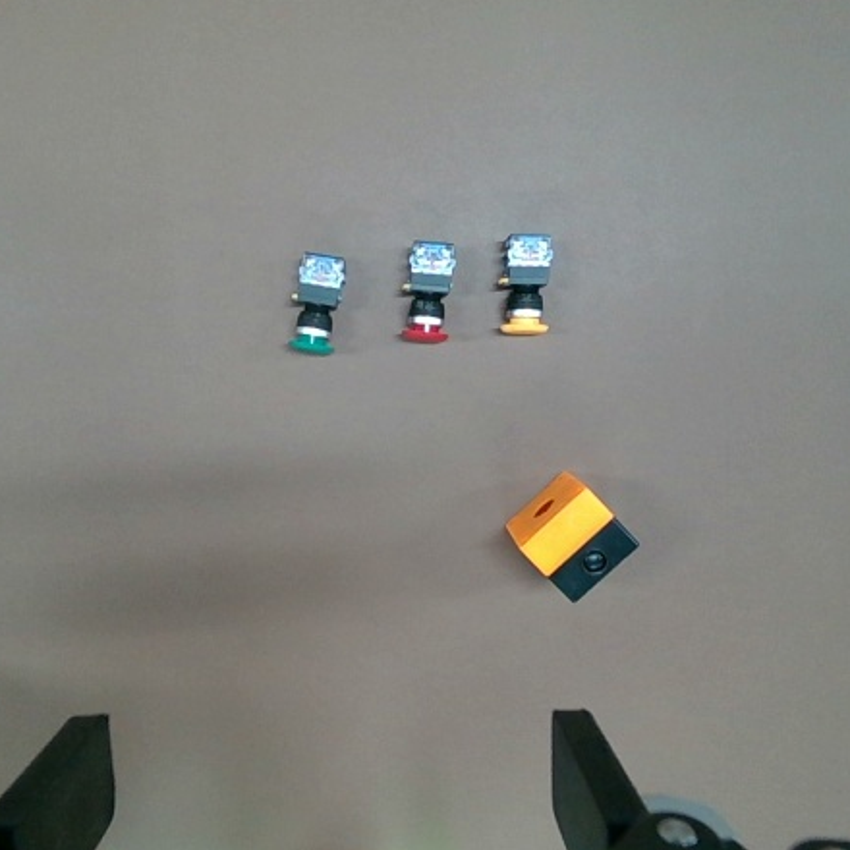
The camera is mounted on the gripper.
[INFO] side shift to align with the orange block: right by 6.2in
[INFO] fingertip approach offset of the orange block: 16.4in
